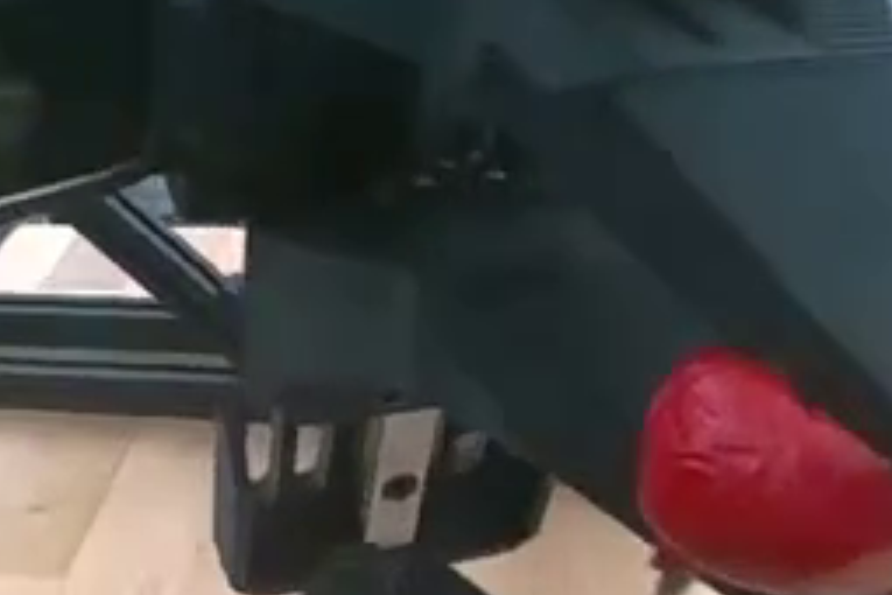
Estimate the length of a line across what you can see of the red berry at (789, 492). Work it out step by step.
Actual size ≈ 1.4 cm
Endpoints: (743, 587), (827, 417)
Size in pixels = √((827 − 743)² + (587 − 417)²) = 190 px
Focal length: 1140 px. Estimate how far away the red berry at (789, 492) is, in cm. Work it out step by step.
Depth = focal length × actual size ÷ size in pixels = 1140 × 1.4 ÷ 190 = 8.4 cm
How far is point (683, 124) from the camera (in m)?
0.089
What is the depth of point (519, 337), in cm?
12.4
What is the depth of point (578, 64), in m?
0.093
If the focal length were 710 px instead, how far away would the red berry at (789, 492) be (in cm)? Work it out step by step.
Depth = focal length × actual size ÷ size in pixels = 710 × 1.4 ÷ 190 = 5.2 cm
